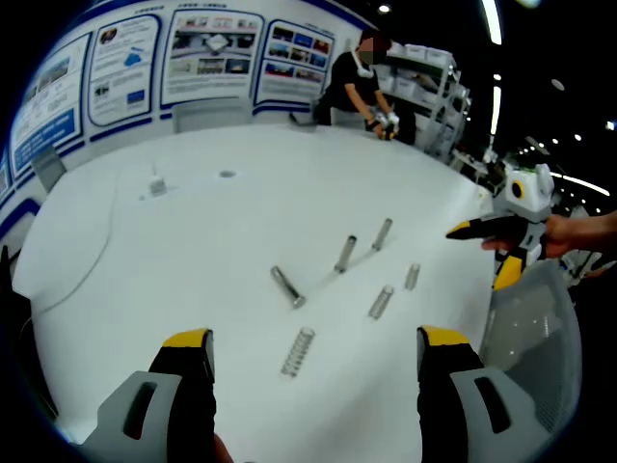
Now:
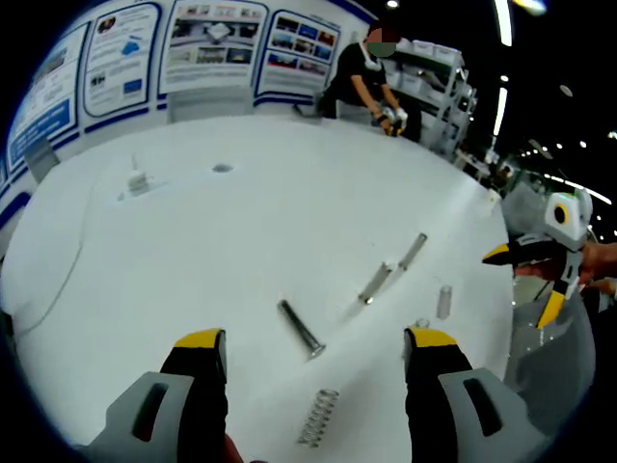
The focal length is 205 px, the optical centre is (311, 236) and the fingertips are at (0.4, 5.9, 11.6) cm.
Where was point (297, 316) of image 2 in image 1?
[285, 276]
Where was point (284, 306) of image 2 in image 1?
[276, 270]
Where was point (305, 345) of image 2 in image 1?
[291, 297]
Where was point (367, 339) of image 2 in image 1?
[341, 297]
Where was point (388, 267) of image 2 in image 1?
[354, 240]
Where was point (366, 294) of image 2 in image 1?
[342, 266]
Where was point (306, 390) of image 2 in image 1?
[289, 330]
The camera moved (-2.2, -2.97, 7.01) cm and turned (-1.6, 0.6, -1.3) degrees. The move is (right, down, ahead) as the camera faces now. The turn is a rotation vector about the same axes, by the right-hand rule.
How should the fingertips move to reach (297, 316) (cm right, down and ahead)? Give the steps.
Match in image 1: (285, 276)
Lens distortion: too large to triangulate
Estimated depth ≈ 17.0 cm
Right of the camera ≈ -1.2 cm
Down from the camera ≈ 7.1 cm
Offset = (right, down, depth) - fingertips = (-1.2, 7.1, 17.0) - (0.4, 5.9, 11.6) = (-1.6, 1.2, 5.4) cm
Between the fingers? no
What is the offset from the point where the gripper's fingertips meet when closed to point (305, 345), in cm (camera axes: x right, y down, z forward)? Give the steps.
Match in image 1: (291, 297)
Lens distortion: too large to triangulate
Estimated depth ≈ 16.0 cm
Right of the camera ≈ -0.6 cm
Down from the camera ≈ 9.5 cm
Offset = (right, down, depth) - fingertips = (-0.6, 9.5, 16.0) - (0.4, 5.9, 11.6) = (-1.0, 3.6, 4.4) cm
Between the fingers? no
